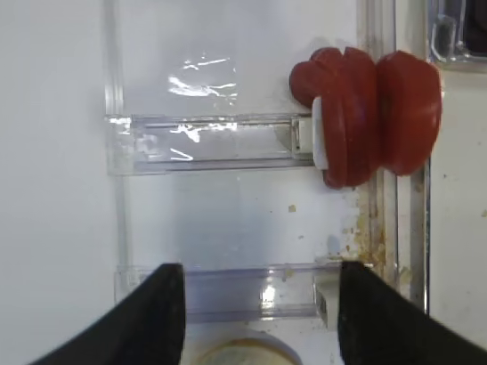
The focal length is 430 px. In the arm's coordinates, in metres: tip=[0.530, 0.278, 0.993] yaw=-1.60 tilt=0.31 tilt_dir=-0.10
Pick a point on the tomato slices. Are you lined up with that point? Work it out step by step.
Tomato slices: pixel (369, 125)
Where the gripper would land: (252, 217)
Gap right in the picture ~ 0.062 m
Gap up in the picture ~ 0.056 m
Picture right, in the arm's axes = (cos(yaw), sin(yaw)) = (cos(-1.60), sin(-1.60)) = (-0.029, -1.000)
Picture up, in the arm's axes = (-sin(yaw), cos(yaw)) = (1.000, -0.029)
Move = gap right * picture right + gap up * picture up = 0.062 * (-0.029, -1.000) + 0.056 * (1.000, -0.029) = (0.054, -0.064) m
Goal = tip + move = (0.530, 0.278) + (0.054, -0.064) = (0.584, 0.214) m
Distance to move = sqrt(0.054**2 + (-0.064)**2) = 0.084 m
Lined up (within 0.02 m)? 0.084 >= 0.02, so no
